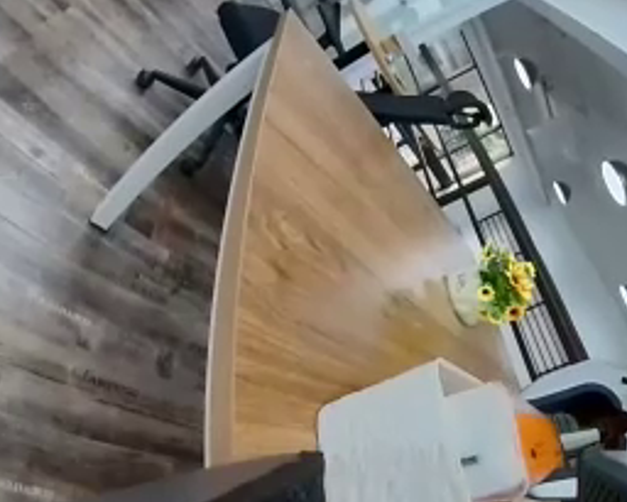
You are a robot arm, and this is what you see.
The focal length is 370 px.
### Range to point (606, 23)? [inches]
73.3 inches

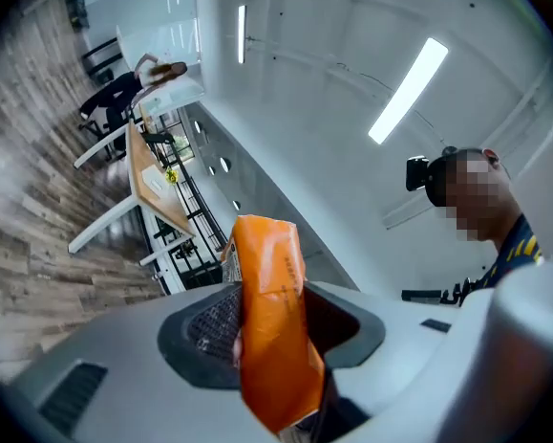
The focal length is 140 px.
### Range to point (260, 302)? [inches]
3.4 inches

